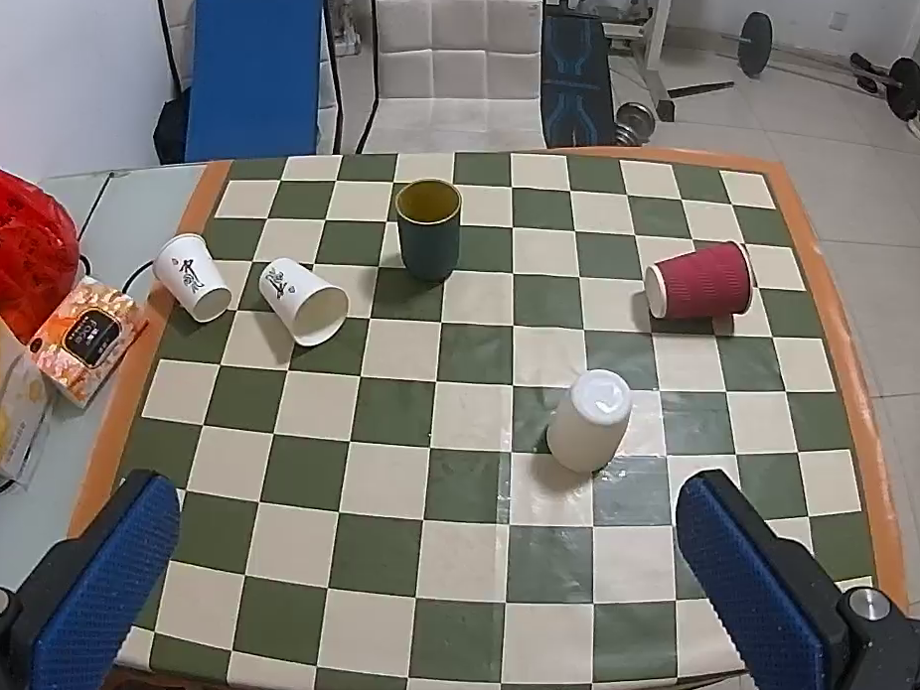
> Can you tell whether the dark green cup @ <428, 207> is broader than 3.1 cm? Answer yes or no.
yes
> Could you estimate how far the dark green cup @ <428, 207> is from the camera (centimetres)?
68.9 cm
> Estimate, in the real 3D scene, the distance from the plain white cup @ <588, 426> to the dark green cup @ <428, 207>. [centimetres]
31.0 cm
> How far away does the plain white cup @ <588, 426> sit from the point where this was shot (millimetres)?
516 mm
